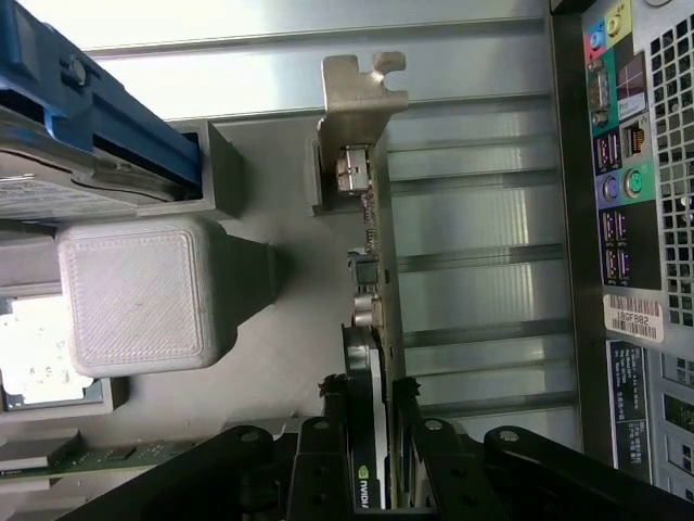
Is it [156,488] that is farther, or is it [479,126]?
[479,126]

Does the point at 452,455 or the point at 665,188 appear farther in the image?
the point at 665,188

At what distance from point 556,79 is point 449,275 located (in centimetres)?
10.8

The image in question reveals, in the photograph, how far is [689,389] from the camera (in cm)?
18.6

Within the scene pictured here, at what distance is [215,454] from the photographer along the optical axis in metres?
0.091

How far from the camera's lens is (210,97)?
0.220 metres

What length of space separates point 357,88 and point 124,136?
2.41 inches

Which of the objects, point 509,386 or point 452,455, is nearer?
point 452,455

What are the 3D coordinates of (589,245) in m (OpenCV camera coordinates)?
(0.119, -0.010, 0.206)

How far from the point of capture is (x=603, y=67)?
0.627 ft

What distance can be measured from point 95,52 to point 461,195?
0.667ft

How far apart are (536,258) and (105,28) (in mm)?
254

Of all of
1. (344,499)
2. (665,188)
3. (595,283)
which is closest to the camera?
(344,499)

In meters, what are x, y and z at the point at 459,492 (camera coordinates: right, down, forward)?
(0.020, 0.040, 0.075)

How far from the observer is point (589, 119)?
8.03 inches

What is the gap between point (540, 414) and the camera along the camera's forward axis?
0.736 feet

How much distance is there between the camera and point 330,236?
0.711 feet

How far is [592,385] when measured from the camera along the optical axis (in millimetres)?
210

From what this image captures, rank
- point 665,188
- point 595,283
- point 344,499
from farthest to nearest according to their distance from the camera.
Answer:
1. point 595,283
2. point 665,188
3. point 344,499

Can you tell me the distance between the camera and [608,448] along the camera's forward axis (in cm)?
21.0

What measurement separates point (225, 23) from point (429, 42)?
107mm

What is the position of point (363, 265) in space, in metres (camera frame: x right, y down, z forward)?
(0.006, 0.000, 0.140)

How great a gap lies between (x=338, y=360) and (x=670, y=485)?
16.9 centimetres
